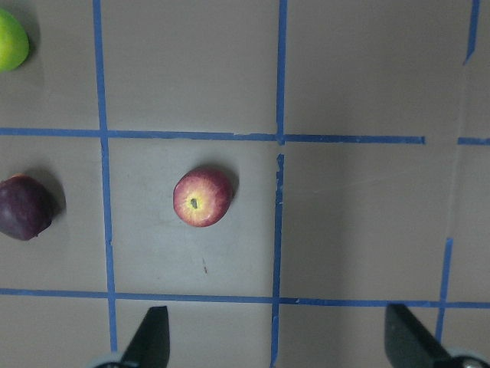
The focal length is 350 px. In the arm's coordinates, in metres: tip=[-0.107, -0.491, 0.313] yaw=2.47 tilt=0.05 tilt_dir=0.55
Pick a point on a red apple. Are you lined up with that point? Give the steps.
Red apple: pixel (203, 193)
Where the gripper would land: (261, 188)
Error right in the picture ≈ -0.073 m
Error up in the picture ≈ 0.006 m
Picture right, in the arm's axes = (cos(yaw), sin(yaw)) = (cos(2.47), sin(2.47)) = (-0.783, 0.622)
Picture up, in the arm's axes = (-sin(yaw), cos(yaw)) = (-0.622, -0.783)
Move = error right · picture right + error up · picture up = -0.073 · (-0.783, 0.622) + 0.006 · (-0.622, -0.783) = (0.053, -0.050) m
Target = tip + move = (-0.107, -0.491) + (0.053, -0.050) = (-0.054, -0.541) m
Length of the move = √(0.053² + (-0.050)²) = 0.073 m
Lined up (within 0.02 m)? 0.073 ≥ 0.02, so no
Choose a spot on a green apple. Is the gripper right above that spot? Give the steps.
Green apple: pixel (14, 42)
Where the gripper would land: (261, 188)
Error right in the picture ≈ -0.289 m
Error up in the picture ≈ 0.189 m
Picture right, in the arm's axes = (cos(yaw), sin(yaw)) = (cos(2.47), sin(2.47)) = (-0.783, 0.622)
Picture up, in the arm's axes = (-sin(yaw), cos(yaw)) = (-0.622, -0.783)
Move = error right · picture right + error up · picture up = -0.289 · (-0.783, 0.622) + 0.189 · (-0.622, -0.783) = (0.109, -0.328) m
Target = tip + move = (-0.107, -0.491) + (0.109, -0.328) = (0.002, -0.819) m
Length of the move = √(0.109² + (-0.328)²) = 0.346 m
Lined up (within 0.02 m)? 0.346 ≥ 0.02, so no
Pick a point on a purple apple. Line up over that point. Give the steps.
Purple apple: pixel (26, 202)
Where the gripper would land: (261, 188)
Error right in the picture ≈ -0.297 m
Error up in the picture ≈ -0.004 m
Picture right, in the arm's axes = (cos(yaw), sin(yaw)) = (cos(2.47), sin(2.47)) = (-0.783, 0.622)
Picture up, in the arm's axes = (-sin(yaw), cos(yaw)) = (-0.622, -0.783)
Move = error right · picture right + error up · picture up = -0.297 · (-0.783, 0.622) + (-0.004) · (-0.622, -0.783) = (0.235, -0.182) m
Target = tip + move = (-0.107, -0.491) + (0.235, -0.182) = (0.128, -0.673) m
Length of the move = √(0.235² + (-0.182)²) = 0.297 m
Already lined up (within 0.02 m)? 0.297 ≥ 0.02, so no
